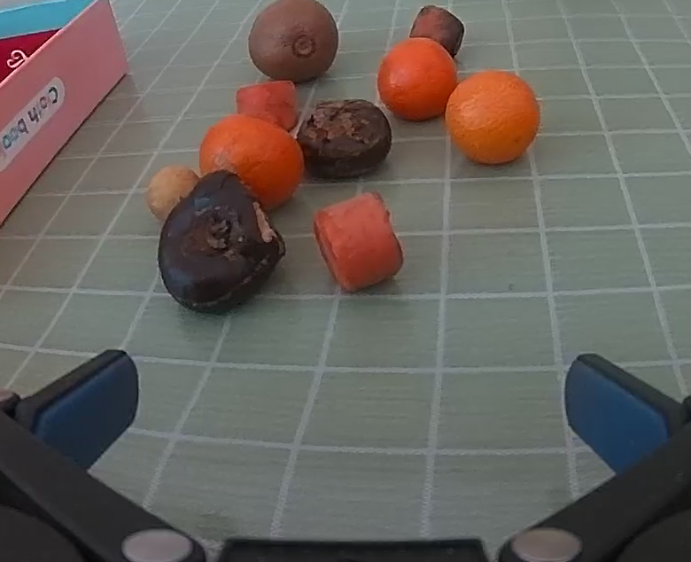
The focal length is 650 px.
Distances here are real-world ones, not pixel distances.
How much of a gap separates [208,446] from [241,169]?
0.105 metres

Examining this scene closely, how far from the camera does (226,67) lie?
15.03 inches

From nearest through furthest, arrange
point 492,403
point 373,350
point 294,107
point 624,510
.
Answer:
point 624,510 → point 492,403 → point 373,350 → point 294,107

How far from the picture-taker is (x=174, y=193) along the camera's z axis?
0.830 feet

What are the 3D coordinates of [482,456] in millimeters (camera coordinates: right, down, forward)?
(36, 48, 171)

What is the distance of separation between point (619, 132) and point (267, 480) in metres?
0.212

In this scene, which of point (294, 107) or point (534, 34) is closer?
point (294, 107)

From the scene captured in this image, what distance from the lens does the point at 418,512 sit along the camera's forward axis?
16.2 centimetres

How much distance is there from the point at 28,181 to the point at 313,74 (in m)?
0.160

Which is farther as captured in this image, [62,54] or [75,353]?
[62,54]

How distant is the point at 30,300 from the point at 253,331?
101 millimetres

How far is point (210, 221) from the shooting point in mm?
224

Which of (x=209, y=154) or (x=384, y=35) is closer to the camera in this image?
(x=209, y=154)

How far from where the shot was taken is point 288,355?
21.0cm

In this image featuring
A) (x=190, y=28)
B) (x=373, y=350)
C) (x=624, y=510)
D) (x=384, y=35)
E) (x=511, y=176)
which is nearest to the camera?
(x=624, y=510)

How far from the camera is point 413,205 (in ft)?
0.844

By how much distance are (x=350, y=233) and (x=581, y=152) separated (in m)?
0.121

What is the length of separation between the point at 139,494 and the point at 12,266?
0.142 meters

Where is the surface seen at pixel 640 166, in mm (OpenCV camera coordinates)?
(123, -46, 253)

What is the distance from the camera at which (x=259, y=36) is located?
0.328 metres

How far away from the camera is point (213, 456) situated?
18.4 centimetres

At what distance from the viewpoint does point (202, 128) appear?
0.329 meters

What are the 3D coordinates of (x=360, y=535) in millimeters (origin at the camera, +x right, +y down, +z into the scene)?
(3, 65, 159)
